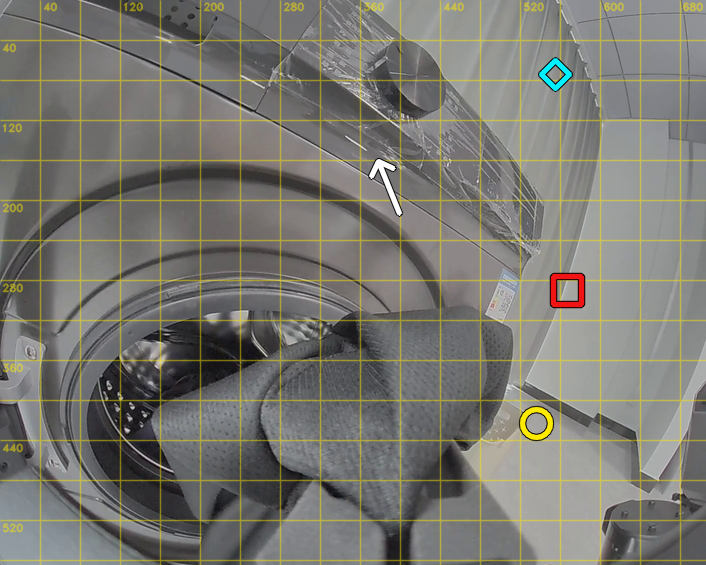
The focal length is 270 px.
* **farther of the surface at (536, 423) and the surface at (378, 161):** the surface at (536, 423)
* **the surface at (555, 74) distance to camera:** 1.05 metres
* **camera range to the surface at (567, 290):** 1.87 metres
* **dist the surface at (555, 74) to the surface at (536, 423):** 2.34 metres
